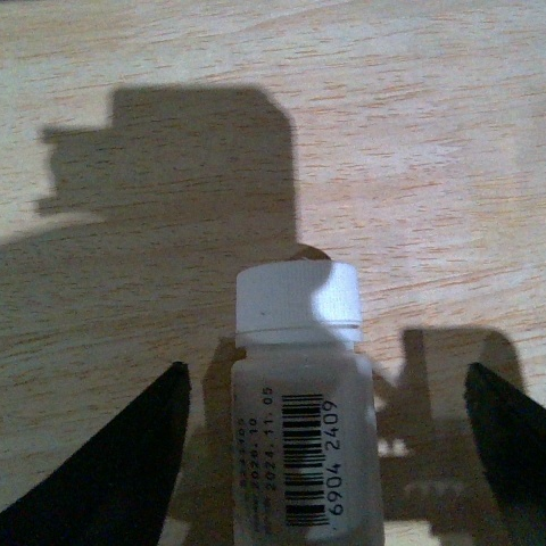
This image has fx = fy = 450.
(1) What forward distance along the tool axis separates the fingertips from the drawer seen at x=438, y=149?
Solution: Approximately 51 mm.
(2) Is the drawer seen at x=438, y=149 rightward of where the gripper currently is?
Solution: yep
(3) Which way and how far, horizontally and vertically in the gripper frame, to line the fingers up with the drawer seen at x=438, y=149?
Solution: 33 mm to the right / 38 mm up.
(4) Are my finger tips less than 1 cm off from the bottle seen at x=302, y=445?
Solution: nope
